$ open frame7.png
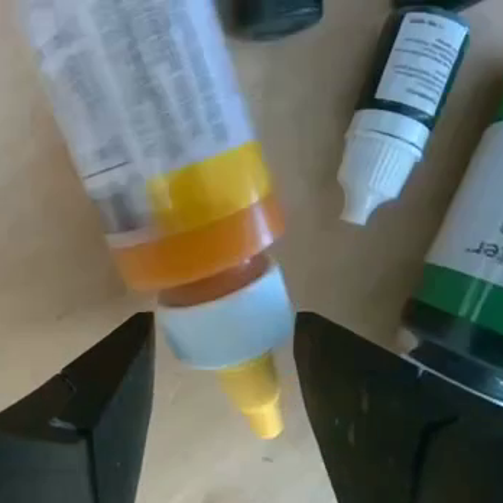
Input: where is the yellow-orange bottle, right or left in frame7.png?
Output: left
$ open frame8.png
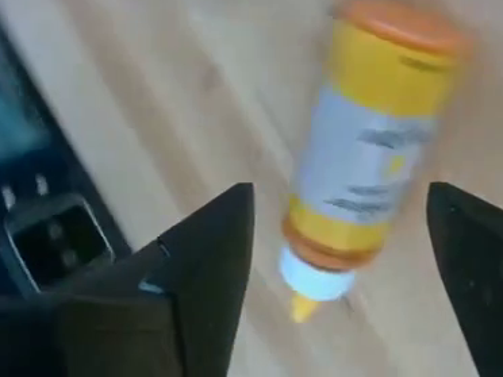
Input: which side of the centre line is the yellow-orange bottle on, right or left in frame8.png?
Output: right
